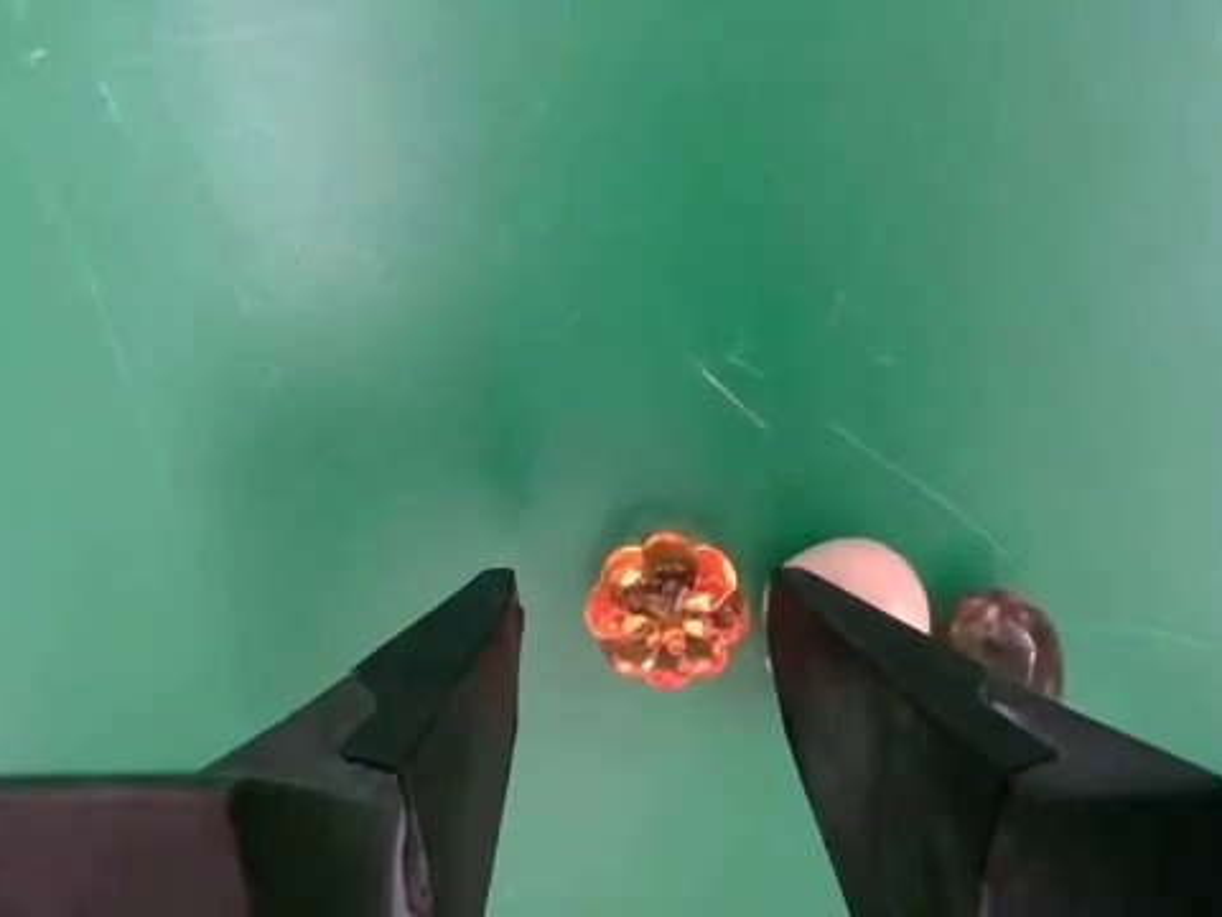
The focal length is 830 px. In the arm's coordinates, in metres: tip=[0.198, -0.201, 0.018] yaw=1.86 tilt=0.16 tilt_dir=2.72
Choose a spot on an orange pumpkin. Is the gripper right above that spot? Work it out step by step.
Orange pumpkin: pixel (668, 607)
Where the gripper would land: (626, 570)
Gap right in the image: about 0.007 m
Gap up in the image: about -0.005 m
Image right, in the arm's axes = (cos(yaw), sin(yaw)) = (cos(1.86), sin(1.86)) = (-0.285, 0.958)
Image up, in the arm's axes = (-sin(yaw), cos(yaw)) = (-0.958, -0.285)
Move = gap right * image right + gap up * image up = 0.007 * (-0.285, 0.958) + (-0.005) * (-0.958, -0.285) = (0.003, 0.008) m
Goal = tip + move = (0.198, -0.201) + (0.003, 0.008) = (0.201, -0.193) m
Distance to move = sqrt(0.003^2 + 0.008^2) = 0.009 m
Lined up (within 0.02 m)? 0.009 < 0.02, so yes
